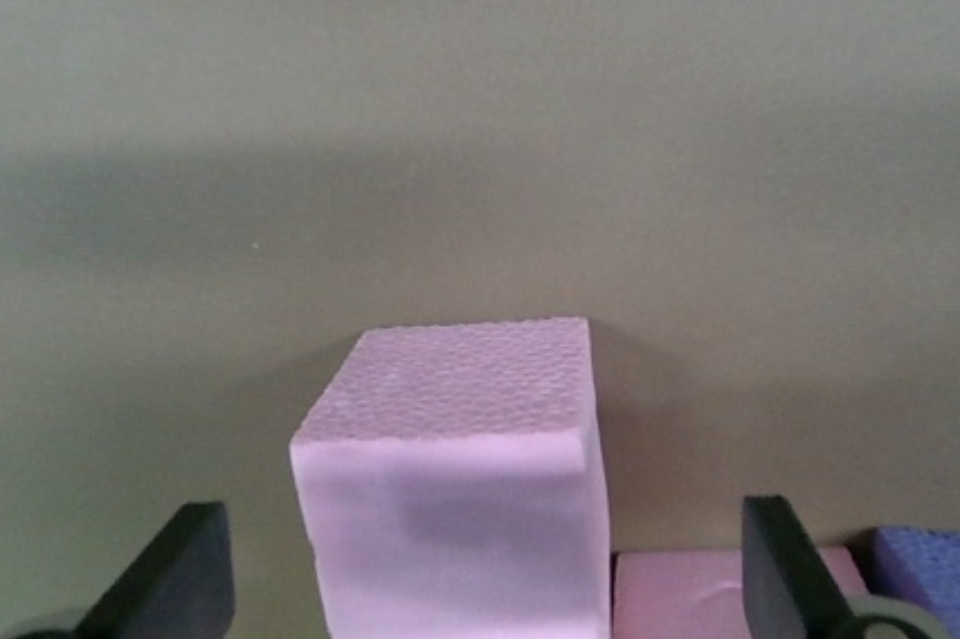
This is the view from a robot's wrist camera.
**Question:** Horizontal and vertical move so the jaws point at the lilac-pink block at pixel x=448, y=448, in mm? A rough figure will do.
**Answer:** Left: 8 millimeters, up: 9 millimeters.

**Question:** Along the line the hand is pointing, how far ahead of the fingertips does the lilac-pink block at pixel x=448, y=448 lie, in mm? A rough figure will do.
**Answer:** ~6 millimeters.

